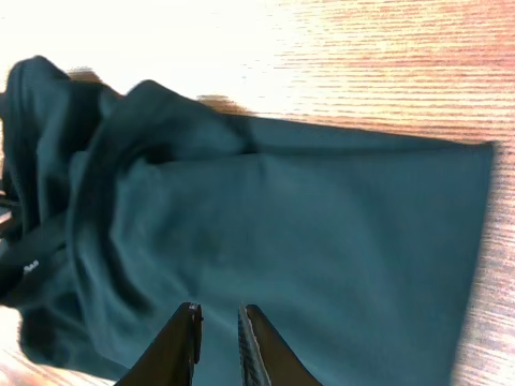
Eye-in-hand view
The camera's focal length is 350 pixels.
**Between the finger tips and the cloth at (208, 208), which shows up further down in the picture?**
The finger tips are further down in the picture.

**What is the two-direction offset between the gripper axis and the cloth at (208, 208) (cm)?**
Shift 0.7 cm to the left and 3.3 cm down.

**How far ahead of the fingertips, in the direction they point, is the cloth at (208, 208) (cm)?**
Looks like 13.1 cm.

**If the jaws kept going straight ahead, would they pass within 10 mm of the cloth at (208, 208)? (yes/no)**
No

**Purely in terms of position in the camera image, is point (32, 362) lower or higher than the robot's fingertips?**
Point (32, 362) is lower in the camera image.

